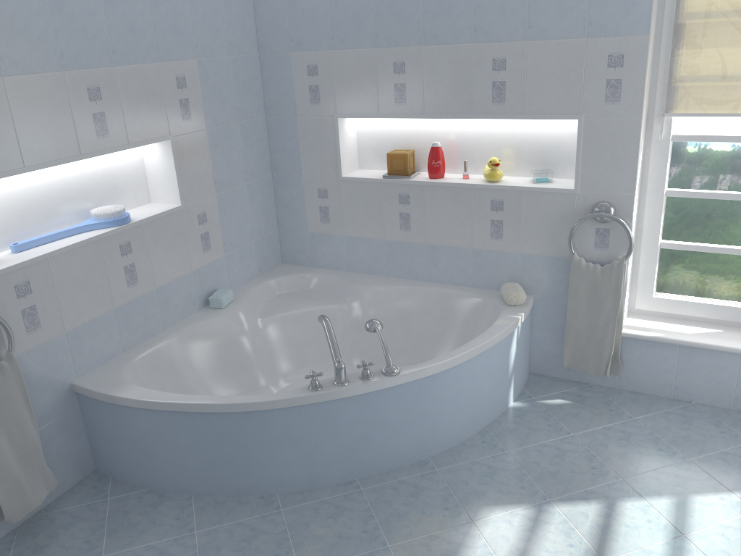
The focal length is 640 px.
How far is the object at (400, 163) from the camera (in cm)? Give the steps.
Edge pixels: (386, 172), (418, 172)
Real size ~ 16.7 cm
Apparent size = 418 - 386 = 32 px
Depth = focal length * real size / apparent size = 640 * 16.7 / 32 = 334.0 cm
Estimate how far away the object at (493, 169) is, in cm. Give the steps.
Edge pixels: (493, 156), (493, 182)
Real size ~ 12.6 cm
Apparent size = 182 - 156 = 26 px
Depth = focal length * real size / apparent size = 640 * 12.6 / 26 = 310.2 cm
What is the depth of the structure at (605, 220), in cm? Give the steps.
Edge pixels: (568, 240), (633, 240)
Real size ~ 30.4 cm
Apparent size = 633 - 568 = 65 px
Depth = focal length * real size / apparent size = 640 * 30.4 / 65 = 299.3 cm
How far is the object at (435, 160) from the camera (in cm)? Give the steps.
Edge pixels: (436, 141), (436, 178)
Real size ~ 19.2 cm
Apparent size = 178 - 141 = 37 px
Depth = focal length * real size / apparent size = 640 * 19.2 / 37 = 332.1 cm
